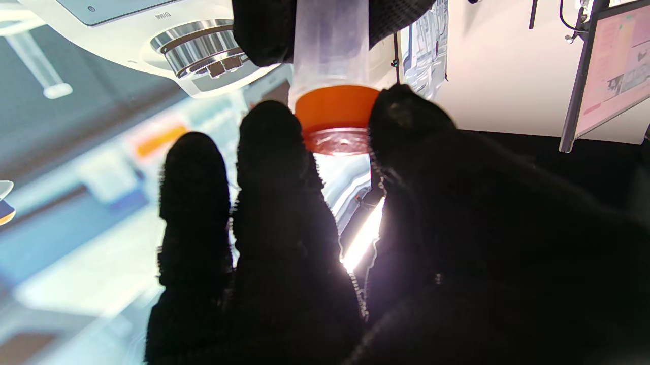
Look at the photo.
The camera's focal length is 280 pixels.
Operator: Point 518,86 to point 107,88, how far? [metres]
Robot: Around 3.817 metres, point to point.
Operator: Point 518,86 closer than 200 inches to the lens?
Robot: yep
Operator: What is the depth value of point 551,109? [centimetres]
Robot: Somewhere near 310.2 centimetres.
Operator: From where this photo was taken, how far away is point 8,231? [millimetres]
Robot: Close to 417 millimetres.
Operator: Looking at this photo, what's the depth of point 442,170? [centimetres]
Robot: Roughly 6.5 centimetres.
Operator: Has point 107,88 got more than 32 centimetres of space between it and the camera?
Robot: yep
